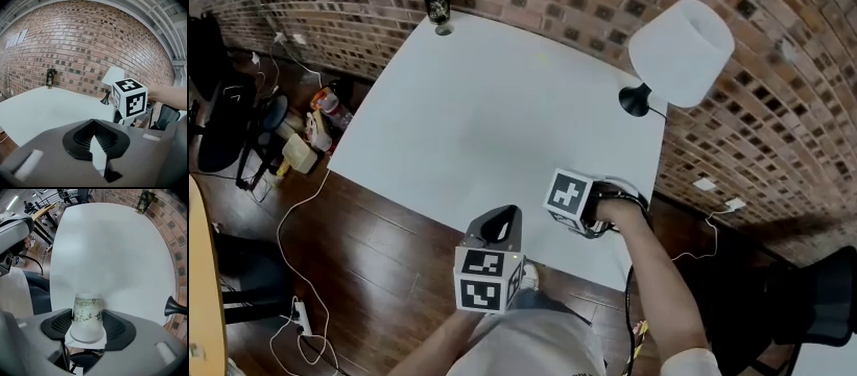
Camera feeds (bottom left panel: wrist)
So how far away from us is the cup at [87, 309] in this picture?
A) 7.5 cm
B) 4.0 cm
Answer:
A) 7.5 cm
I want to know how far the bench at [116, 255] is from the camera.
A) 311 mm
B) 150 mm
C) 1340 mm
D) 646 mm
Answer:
B) 150 mm
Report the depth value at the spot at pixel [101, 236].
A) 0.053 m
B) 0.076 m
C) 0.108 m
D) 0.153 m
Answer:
D) 0.153 m
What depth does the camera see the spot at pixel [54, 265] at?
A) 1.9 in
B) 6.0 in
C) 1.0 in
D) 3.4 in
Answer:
B) 6.0 in
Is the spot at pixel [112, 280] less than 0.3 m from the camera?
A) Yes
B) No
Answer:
A) Yes
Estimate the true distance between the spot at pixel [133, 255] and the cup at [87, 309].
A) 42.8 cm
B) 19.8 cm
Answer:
B) 19.8 cm
